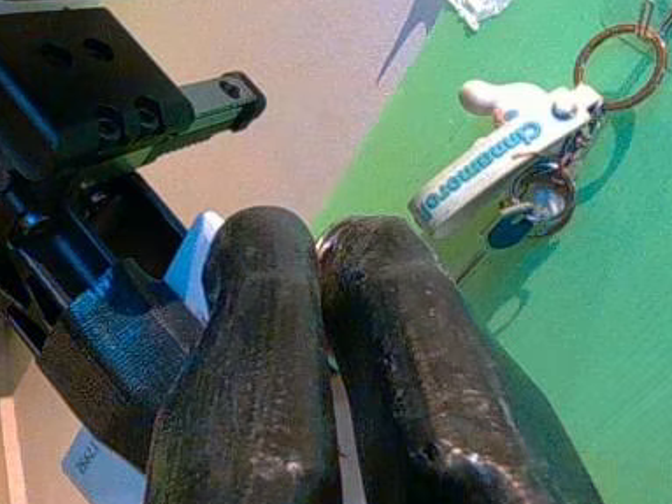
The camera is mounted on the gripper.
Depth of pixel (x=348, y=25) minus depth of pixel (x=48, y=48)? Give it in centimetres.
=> ~27.8 centimeters
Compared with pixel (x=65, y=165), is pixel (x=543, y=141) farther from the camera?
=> Yes
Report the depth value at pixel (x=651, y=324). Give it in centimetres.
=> ~24.2 centimeters
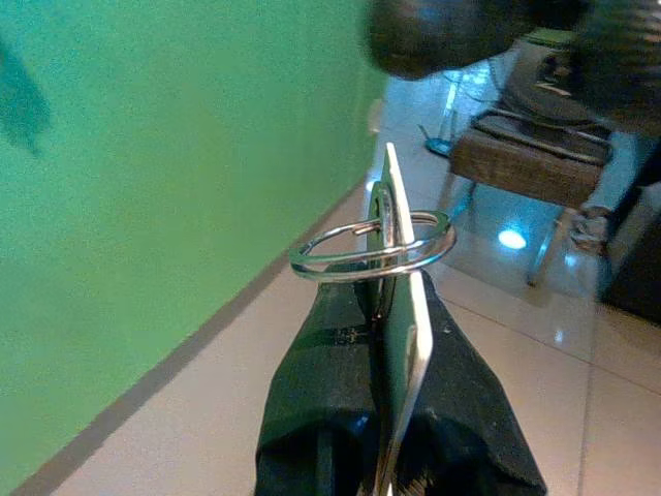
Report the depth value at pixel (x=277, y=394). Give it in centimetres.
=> ~6.3 centimeters
